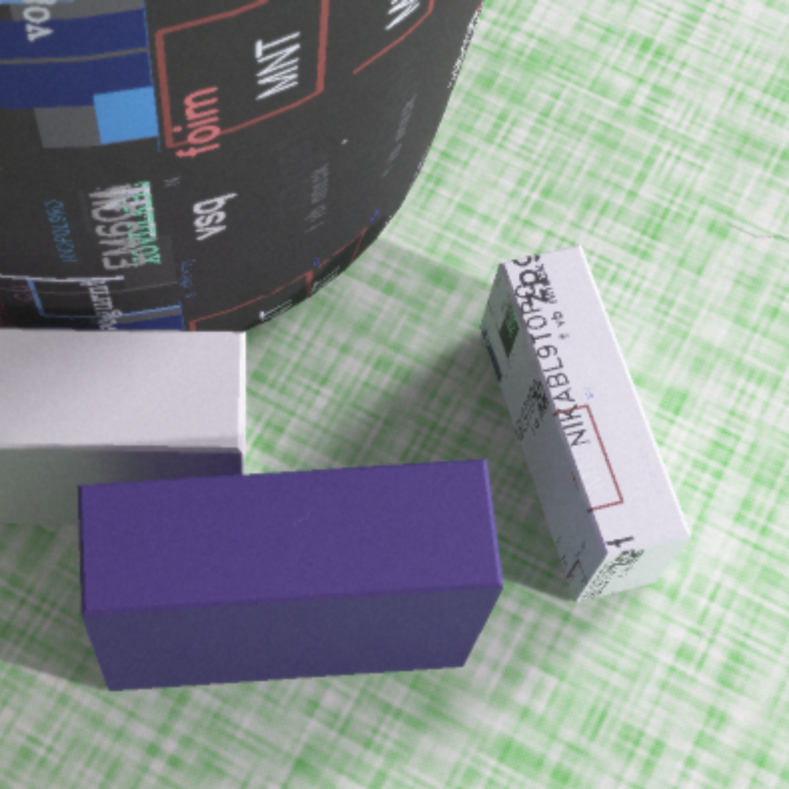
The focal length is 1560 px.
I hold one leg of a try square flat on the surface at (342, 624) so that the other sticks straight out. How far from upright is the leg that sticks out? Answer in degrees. 90 deg.
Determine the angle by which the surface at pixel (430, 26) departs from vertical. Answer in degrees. 3 deg.
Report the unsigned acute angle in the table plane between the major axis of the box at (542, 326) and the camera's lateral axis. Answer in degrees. 74 deg.
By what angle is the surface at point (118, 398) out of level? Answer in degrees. 0 deg.
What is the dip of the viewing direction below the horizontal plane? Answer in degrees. 65 deg.
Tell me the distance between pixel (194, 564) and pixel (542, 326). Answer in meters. 0.091 m.
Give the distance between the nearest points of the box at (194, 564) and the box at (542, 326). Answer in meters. 0.022 m.
